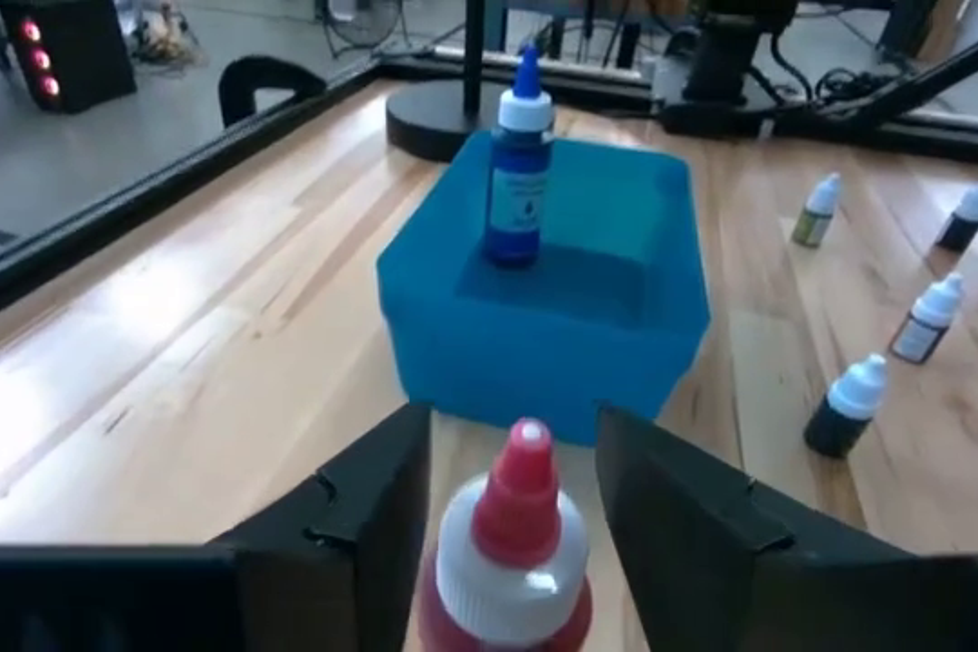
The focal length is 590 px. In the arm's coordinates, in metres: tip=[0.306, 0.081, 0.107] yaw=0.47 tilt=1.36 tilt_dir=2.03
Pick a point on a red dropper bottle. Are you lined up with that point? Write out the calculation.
Red dropper bottle: at (511, 555)
Spot straight below the gripper: below the picture
Error right in the picture ≈ -0.003 m
Error up in the picture ≈ -0.021 m, ignoring height (the point only appears above the landing spot because of the viewpoint)
Picture right, in the arm's axes = (cos(yaw), sin(yaw)) = (cos(0.47), sin(0.47)) = (0.892, 0.453)
Picture up, in the arm's axes = (-sin(yaw), cos(yaw)) = (-0.453, 0.892)
Move = error right × picture right + error up × picture up = -0.003 × (0.892, 0.453) + (-0.021) × (-0.453, 0.892) = (0.007, -0.020) m
Target = tip + move = (0.306, 0.081) + (0.007, -0.020) = (0.313, 0.061) m
Length of the move = √(0.007² + (-0.020)²) = 0.021 m
Lined up (within 0.02 m)? 0.021 ≥ 0.02, so no
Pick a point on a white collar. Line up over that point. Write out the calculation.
White collar: at (500, 589)
Spot straight below the gripper: below the picture
Error right in the picture ≈ -0.004 m
Error up in the picture ≈ -0.024 m, ignoring height (the point only appears above the landing spot because of the viewpoint)
Picture right, in the arm's axes = (cos(yaw), sin(yaw)) = (cos(0.47), sin(0.47)) = (0.892, 0.453)
Picture up, in the arm's axes = (-sin(yaw), cos(yaw)) = (-0.453, 0.892)
Move = error right × picture right + error up × picture up = -0.004 × (0.892, 0.453) + (-0.024) × (-0.453, 0.892) = (0.007, -0.023) m
Target = tip + move = (0.306, 0.081) + (0.007, -0.023) = (0.313, 0.058) m
Length of the move = √(0.007² + (-0.023)²) = 0.024 m
Lined up before moving (within 0.02 m)? 0.024 ≥ 0.02, so no
